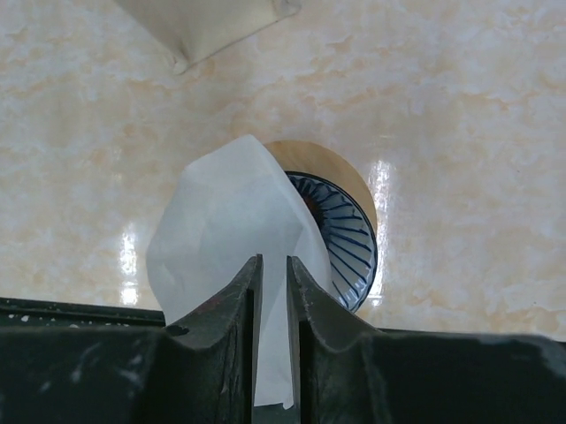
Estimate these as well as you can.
<question>How far away does point [419, 357] sit from the point where this was shot in m? Leave out the unit.</question>
<answer>0.032</answer>
<question>What's the range from the camera to point [359, 297] in m? Leave out the unit.</question>
<answer>0.191</answer>
<question>Quick check: how far is point [217, 128] from point [185, 162] in m? Leave out the unit.</question>
<answer>0.052</answer>
<question>How far is point [332, 137] from point [159, 102] in m? Leave out the unit.</question>
<answer>0.191</answer>
<question>What's the depth of point [332, 137] in this frame in m? Leave out the unit.</question>
<answer>0.365</answer>
<question>Would point [217, 128] be more than 0.7 m from the camera in this shot? Write 1 for yes and 0 for no.</question>
<answer>0</answer>
